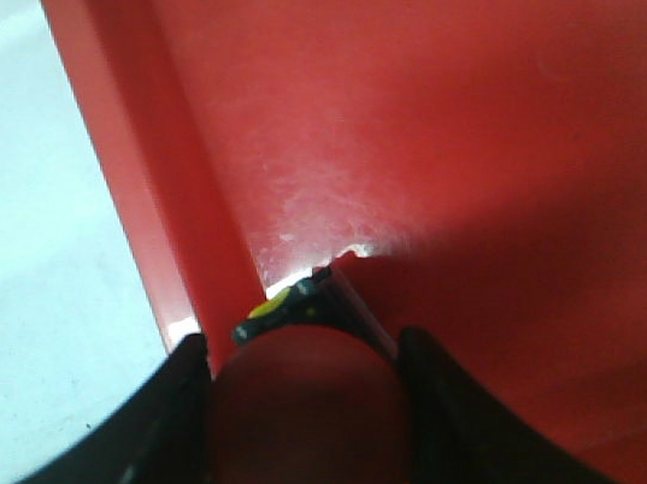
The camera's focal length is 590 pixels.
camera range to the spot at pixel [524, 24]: 18.0 centimeters.
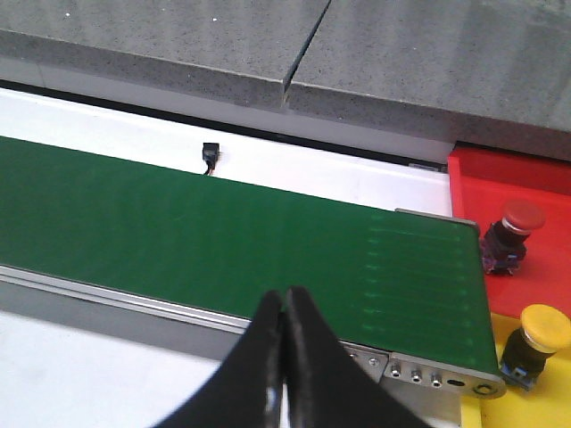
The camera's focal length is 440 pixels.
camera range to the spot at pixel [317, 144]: 61.8 centimeters.
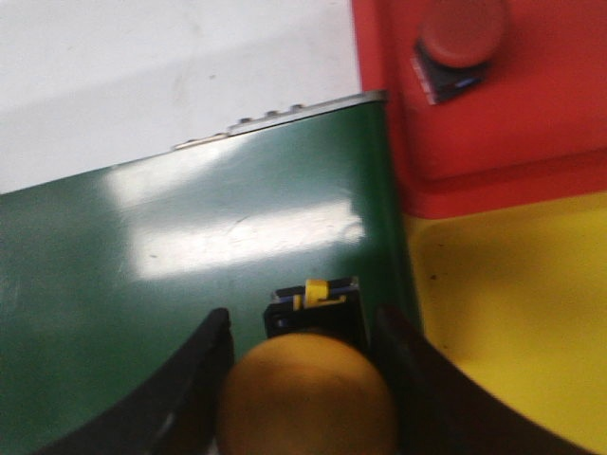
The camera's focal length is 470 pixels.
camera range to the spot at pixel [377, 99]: 22.7 centimeters.
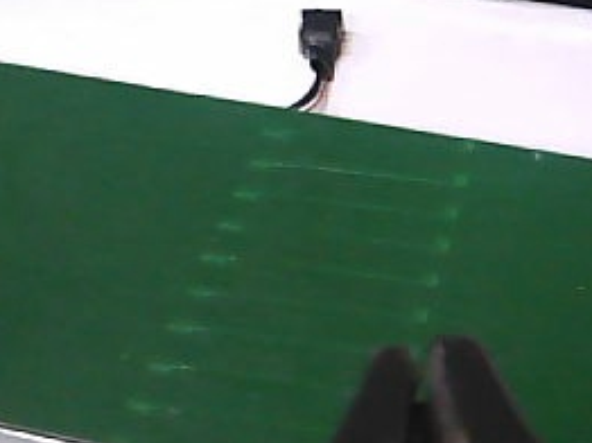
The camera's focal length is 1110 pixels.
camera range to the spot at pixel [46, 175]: 41.3 centimeters.
